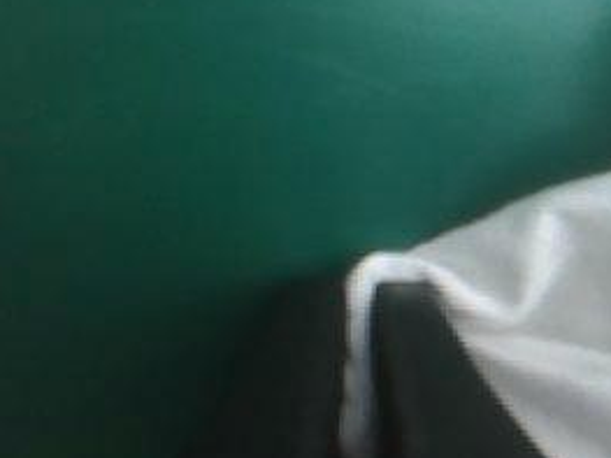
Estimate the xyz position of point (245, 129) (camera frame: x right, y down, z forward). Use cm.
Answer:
(-0.6, -1.0, 11.6)

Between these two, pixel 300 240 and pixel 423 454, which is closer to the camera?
pixel 423 454

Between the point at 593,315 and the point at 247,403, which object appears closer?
the point at 247,403

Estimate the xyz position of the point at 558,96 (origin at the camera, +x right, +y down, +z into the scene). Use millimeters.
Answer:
(26, -14, 118)

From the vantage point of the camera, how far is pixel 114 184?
11.7 cm

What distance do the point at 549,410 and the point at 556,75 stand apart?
3.6cm

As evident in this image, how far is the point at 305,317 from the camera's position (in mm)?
108

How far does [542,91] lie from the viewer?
0.387ft

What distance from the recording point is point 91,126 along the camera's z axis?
0.375ft

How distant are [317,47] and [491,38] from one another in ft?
0.059

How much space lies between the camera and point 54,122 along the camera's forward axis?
0.373 feet

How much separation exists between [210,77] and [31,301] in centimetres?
3.0

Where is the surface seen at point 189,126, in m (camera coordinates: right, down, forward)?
(-0.012, -0.010, 0.115)

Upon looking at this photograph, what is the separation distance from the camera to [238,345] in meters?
0.127

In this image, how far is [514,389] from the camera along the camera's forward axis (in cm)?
12.4

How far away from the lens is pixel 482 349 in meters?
0.122

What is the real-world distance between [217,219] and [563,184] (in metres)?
0.037

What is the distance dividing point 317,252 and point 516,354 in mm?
23

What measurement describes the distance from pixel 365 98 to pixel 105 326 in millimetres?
36

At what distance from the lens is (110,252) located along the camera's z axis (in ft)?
0.395
